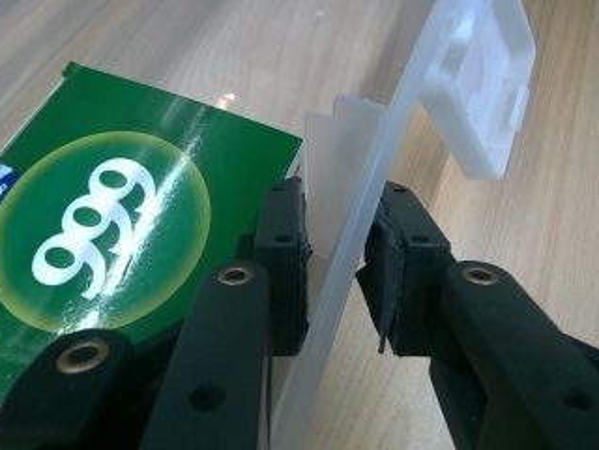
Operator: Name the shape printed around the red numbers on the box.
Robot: A circle, but the numbers are white.
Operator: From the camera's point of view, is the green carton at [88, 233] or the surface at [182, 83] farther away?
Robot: the surface at [182, 83]
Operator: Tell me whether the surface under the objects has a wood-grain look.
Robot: Yes, it does.
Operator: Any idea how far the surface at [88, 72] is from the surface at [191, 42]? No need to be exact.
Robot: approximately 13 centimeters
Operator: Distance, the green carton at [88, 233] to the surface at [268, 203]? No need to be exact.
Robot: approximately 5 centimeters
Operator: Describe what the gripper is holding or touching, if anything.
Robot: The gripper has a translucent white plastic piece between its jaws.
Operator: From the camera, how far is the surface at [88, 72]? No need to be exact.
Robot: approximately 12 centimeters
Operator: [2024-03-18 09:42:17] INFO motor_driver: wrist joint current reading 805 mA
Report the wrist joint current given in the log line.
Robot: The wrist joint current reading is 805 mA.
